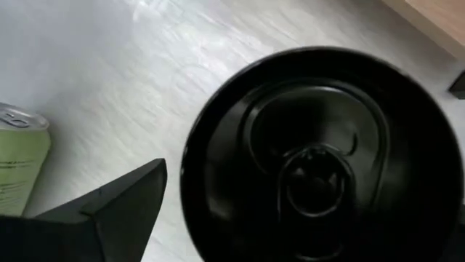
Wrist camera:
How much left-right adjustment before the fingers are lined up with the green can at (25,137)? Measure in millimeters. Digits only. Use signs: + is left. +159
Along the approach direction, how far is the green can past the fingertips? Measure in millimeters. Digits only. 60
